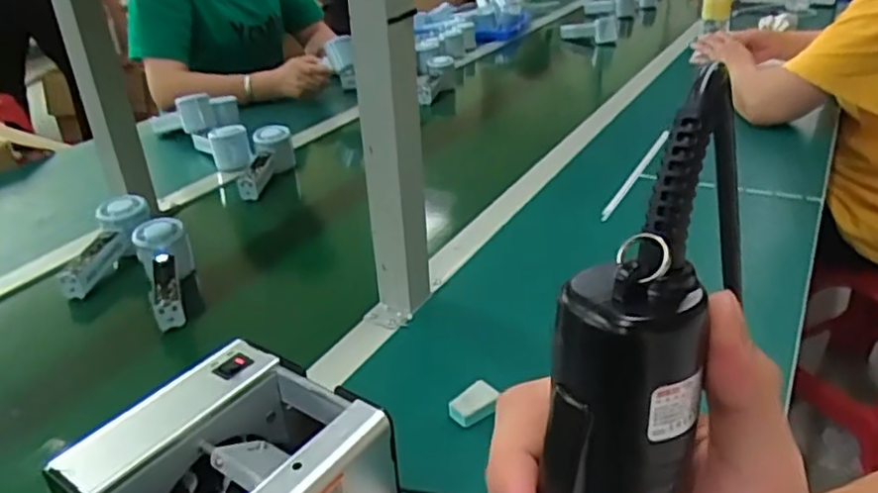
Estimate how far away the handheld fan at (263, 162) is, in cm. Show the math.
Edges: (280, 124), (253, 201)
True size ≈ 12.2 cm
Size in the image = sqrt((280 - 253)^2 + (201 - 124)^2) = 82 px
Focal length ≈ 660 px
Distance from the camera = focal length * true size / size in the image = 660 * 12.2 / 82 = 98.2 cm
